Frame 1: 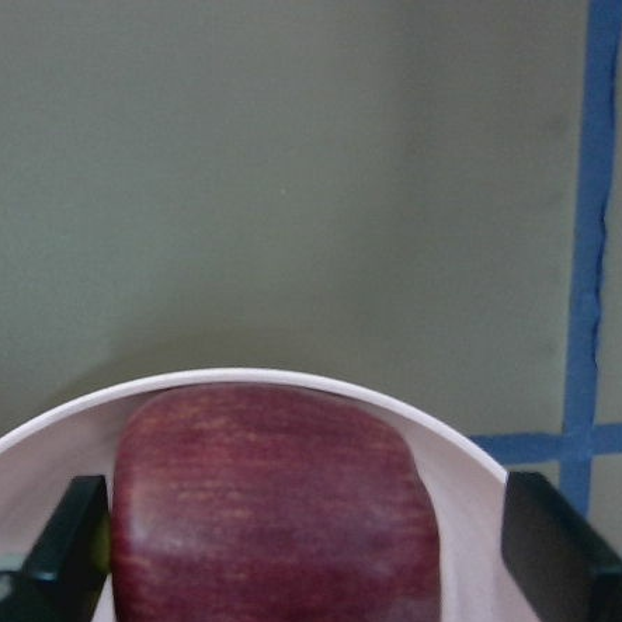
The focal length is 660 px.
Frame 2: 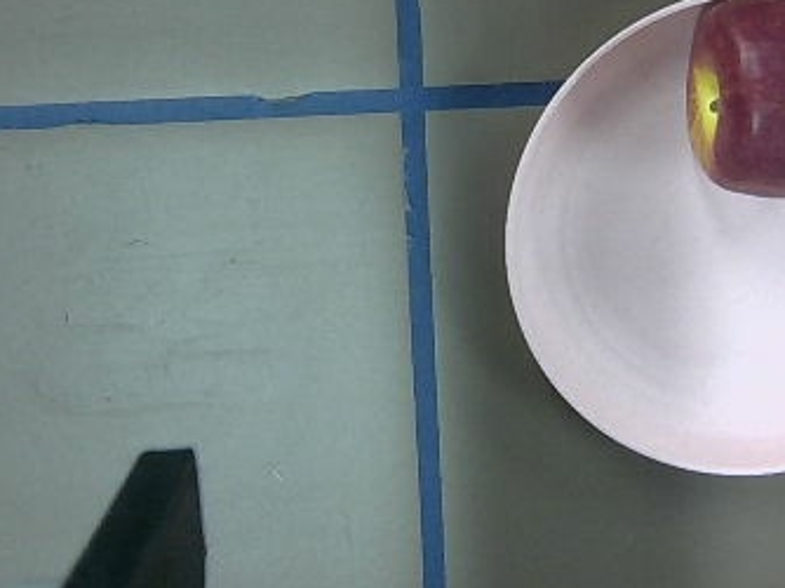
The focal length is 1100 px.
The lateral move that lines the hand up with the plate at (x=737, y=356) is ten centimetres right.
